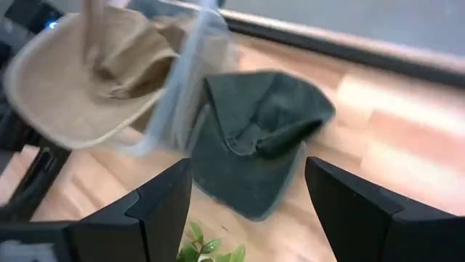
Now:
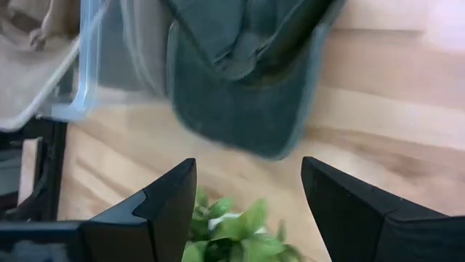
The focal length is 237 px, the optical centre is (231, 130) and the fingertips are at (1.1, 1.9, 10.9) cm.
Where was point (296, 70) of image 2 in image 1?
[283, 162]
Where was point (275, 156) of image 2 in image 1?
[254, 218]
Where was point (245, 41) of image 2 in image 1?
[251, 131]
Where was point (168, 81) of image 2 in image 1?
[192, 142]
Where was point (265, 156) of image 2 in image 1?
[246, 216]
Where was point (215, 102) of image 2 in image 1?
[220, 165]
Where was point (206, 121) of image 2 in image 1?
[209, 178]
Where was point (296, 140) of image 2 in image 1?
[274, 210]
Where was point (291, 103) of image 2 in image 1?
[276, 182]
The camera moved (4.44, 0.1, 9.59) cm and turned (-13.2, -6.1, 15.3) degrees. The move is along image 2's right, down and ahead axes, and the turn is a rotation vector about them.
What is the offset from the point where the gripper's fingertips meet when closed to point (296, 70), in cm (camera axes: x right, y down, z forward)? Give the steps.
Match in image 1: (283, 162)
Lens distortion: small
Without the rotation = (283, 162) rotated by (13.2, 6.1, -15.3) degrees = (310, 89)
Parallax in y = 89 - 70 = 19 px
Pixels from centre = 89 - 130 = -41 px
Depth = (focal length * move down - pixels from centre * move ahead) / parallax = (237 * 0.1 - (-41) * 9.59) / 19 = (23.7 - (-393.19)) / 19 = 416.89 / 19 = 21.9 cm
Right of the camera = (x - centre x) * depth / focal length = (296 - 231) * 21.9 / 237 = 6.0 cm
Down from the camera = (y - centre y) * depth / focal length = (70 - 130) * 21.9 / 237 = -5.5 cm
From the fingertips = (right, down, depth) - fingertips = (6.0, -5.5, 21.9) - (1.1, 1.9, 10.9) = (4.9, -7.4, 11.0) cm
Between the fingers? no
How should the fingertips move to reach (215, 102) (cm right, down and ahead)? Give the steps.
Match in image 1: (220, 165)
Lens distortion: small
Without the rotation = (220, 165) rotated by (13.2, 6.1, -15.3) degrees = (247, 109)
Parallax in x = 247 - 215 = 32 px
Pixels from centre = 247 - 231 = 16 px
Depth = (focal length * move right - pixels from centre * move ahead) / parallax = (237 * 4.44 - 16 * 9.59) / 32 = (1052.28 - 153.44) / 32 = 898.84 / 32 = 28.1 cm
Right of the camera = (x - centre x) * depth / focal length = (215 - 231) * 28.1 / 237 = -1.9 cm
Down from the camera = (y - centre y) * depth / focal length = (102 - 130) * 28.1 / 237 = -3.3 cm
From the fingertips = (right, down, depth) - fingertips = (-1.9, -3.3, 28.1) - (1.1, 1.9, 10.9) = (-3.0, -5.2, 17.2) cm
Between the fingers? no
